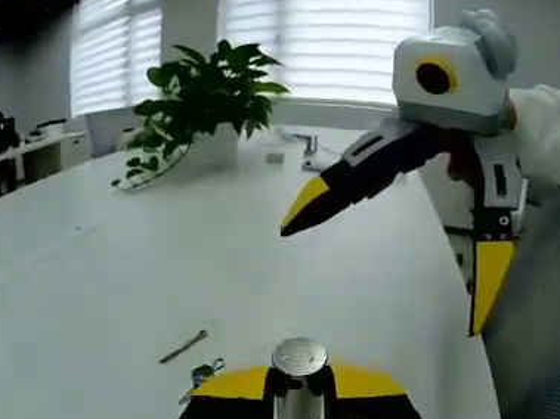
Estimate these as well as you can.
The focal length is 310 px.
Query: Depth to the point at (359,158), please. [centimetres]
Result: Around 21.8 centimetres.
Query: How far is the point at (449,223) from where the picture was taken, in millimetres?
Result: That's 2187 millimetres.
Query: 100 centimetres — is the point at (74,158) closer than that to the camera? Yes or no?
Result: No
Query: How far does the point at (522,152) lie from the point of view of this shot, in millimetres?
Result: Roughly 197 millimetres.
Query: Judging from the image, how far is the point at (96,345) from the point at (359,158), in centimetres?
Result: About 27.8 centimetres apart.
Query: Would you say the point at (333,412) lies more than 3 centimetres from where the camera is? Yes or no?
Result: Yes
